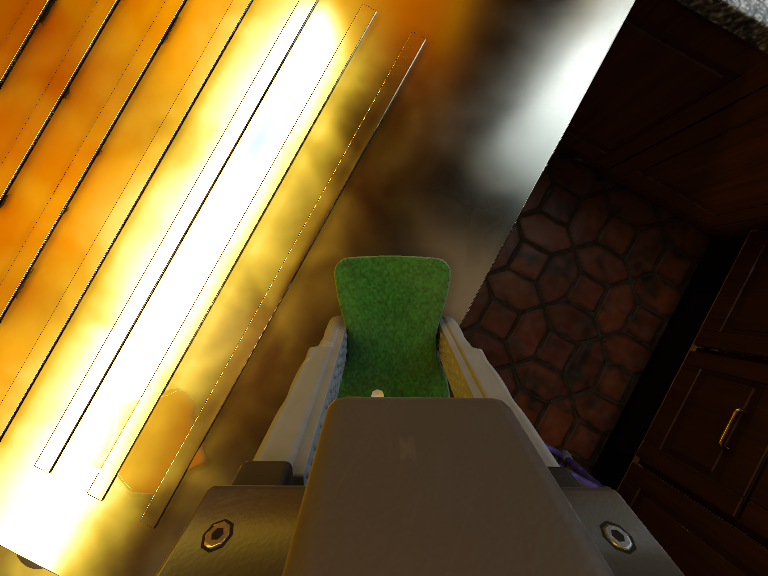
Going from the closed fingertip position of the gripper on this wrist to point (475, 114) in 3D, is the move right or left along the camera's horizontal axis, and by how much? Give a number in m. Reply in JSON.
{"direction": "right", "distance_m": 0.061}

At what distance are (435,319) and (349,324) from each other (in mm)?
46

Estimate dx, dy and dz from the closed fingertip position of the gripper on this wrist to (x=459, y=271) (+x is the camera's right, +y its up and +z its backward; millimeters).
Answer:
(49, 36, -32)

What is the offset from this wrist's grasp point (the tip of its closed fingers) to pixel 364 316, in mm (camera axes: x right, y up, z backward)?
(-16, 9, 18)

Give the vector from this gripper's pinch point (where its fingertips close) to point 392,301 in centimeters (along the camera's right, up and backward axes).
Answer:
(-0.1, 1.7, 1.6)

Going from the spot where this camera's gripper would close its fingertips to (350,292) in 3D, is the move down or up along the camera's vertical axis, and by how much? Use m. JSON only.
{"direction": "up", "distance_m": 0.022}

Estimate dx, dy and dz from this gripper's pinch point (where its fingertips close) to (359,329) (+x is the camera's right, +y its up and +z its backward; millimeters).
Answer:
(-18, 3, 18)

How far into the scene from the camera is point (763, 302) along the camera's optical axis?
90.4cm

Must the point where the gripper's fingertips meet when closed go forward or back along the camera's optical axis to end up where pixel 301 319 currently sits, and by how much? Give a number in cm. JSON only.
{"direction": "forward", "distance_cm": 2.9}

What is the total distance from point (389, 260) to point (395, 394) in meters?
0.072

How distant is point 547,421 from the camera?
118.7 centimetres

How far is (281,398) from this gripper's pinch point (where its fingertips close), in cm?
9.7

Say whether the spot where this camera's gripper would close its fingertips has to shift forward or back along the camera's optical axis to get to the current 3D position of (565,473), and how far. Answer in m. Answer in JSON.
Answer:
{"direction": "back", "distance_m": 0.099}

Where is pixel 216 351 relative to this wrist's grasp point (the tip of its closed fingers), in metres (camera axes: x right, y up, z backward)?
(-0.122, -0.020, -0.028)

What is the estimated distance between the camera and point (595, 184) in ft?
3.954

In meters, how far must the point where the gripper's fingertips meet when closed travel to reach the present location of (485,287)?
1.107

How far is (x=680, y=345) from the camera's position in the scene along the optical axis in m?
1.115

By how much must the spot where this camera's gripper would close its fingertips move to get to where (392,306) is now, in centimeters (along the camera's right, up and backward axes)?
(-0.1, 1.5, 1.6)

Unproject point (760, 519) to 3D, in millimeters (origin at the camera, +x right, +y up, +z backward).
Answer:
(940, -578, -698)

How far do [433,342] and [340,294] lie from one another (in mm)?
56
